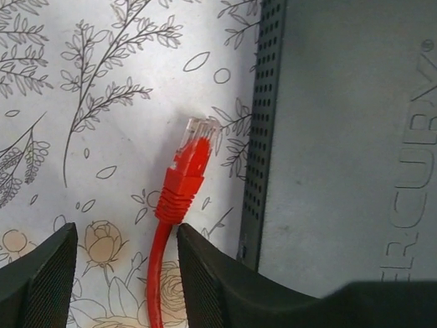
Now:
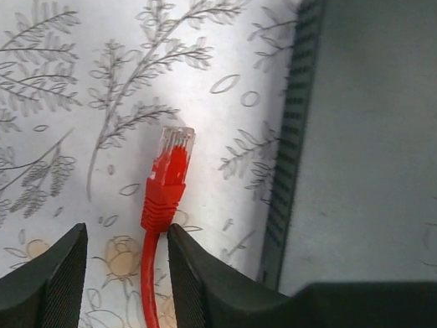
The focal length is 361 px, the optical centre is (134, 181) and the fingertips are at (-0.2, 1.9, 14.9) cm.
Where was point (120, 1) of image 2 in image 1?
out of view
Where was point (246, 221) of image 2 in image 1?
[224, 198]
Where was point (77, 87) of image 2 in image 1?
[48, 70]
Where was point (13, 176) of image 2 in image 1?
out of view
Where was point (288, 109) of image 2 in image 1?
[259, 83]
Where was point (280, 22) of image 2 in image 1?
out of view
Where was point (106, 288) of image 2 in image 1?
[87, 275]
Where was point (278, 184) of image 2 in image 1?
[253, 158]
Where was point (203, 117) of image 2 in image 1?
[176, 96]
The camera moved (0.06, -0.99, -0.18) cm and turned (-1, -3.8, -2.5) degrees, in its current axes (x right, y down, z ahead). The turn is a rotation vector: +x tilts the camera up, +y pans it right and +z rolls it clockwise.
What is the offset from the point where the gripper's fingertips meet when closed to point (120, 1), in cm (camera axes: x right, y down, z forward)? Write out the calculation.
Match in image 1: out of view, so can't triangulate
Depth by eye ≈ 13.5 cm
Right of the camera = (x - centre x) * depth / focal length = (120 - 134) * 13.5 / 361 = -0.5 cm
Down from the camera = (y - centre y) * depth / focal length = (1 - 181) * 13.5 / 361 = -6.7 cm
From the fingertips = (right, down, depth) - fingertips = (-0.5, -6.7, 13.5) - (-0.2, 1.9, 14.9) = (-0.3, -8.6, -1.4) cm
Between the fingers? no
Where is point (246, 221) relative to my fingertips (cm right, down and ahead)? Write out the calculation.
Match in image 1: (224, 198)
Lens distortion: small
Corrected for the turn = (224, 198) rotated by (1, 3.8, 2.5) degrees = (249, 196)
Disparity in y = 196 - 221 = -25 px
Pixels from centre = 196 - 181 = 15 px
Depth = (focal length * move down - pixels from centre * move ahead) / disparity = (361 * (-0.99) - 15 * (-0.18)) / (-25) = (-357.39 - (-2.7)) / (-25) = -354.69 / (-25) = 14.2 cm
Right of the camera = (x - centre x) * depth / focal length = (246 - 134) * 14.2 / 361 = 4.4 cm
Down from the camera = (y - centre y) * depth / focal length = (221 - 181) * 14.2 / 361 = 1.6 cm
From the fingertips = (right, down, depth) - fingertips = (4.4, 1.6, 14.2) - (-0.2, 1.9, 14.9) = (4.6, -0.3, -0.7) cm
Between the fingers? maybe
